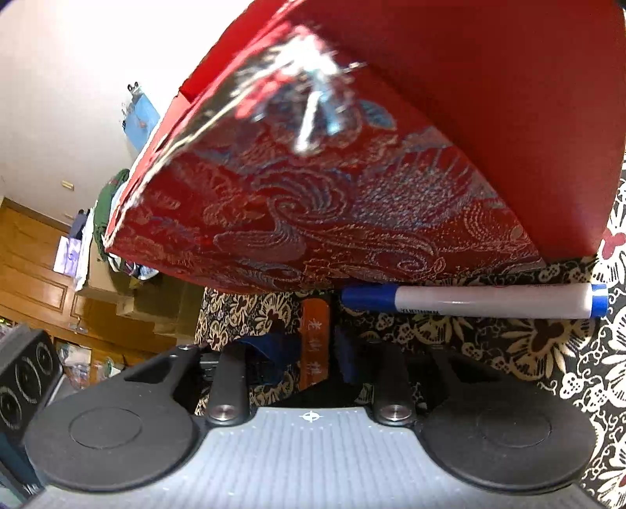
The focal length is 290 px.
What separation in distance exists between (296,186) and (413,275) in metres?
0.077

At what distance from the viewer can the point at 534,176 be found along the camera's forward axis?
0.166 feet

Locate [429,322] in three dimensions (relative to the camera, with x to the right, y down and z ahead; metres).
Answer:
(0.054, 0.031, 0.125)

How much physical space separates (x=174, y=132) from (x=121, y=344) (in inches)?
95.44

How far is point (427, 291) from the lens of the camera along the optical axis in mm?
119

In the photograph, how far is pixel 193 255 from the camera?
0.141 metres

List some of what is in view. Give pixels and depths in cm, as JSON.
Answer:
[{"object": "white marker", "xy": [489, 302], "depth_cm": 9.8}, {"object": "red brocade box", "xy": [352, 215], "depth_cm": 8.2}]

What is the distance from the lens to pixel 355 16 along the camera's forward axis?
2.9cm

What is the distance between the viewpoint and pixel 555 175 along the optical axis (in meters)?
0.048

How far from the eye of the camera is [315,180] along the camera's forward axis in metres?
0.068

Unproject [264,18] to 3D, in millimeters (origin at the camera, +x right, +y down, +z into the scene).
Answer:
(-36, -182, 167)

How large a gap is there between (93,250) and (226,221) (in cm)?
109.8

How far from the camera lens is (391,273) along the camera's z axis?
12.6cm

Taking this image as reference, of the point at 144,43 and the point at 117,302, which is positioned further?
the point at 117,302

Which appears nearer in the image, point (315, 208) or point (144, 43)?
point (315, 208)

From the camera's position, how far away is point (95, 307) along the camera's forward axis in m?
1.774

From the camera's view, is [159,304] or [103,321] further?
[103,321]
